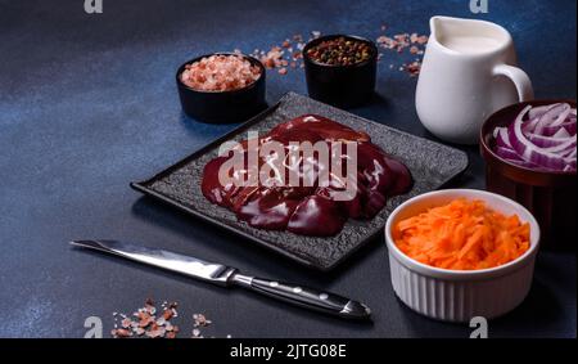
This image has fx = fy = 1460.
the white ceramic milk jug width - 100 mm
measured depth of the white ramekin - 984 mm
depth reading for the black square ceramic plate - 1088 mm
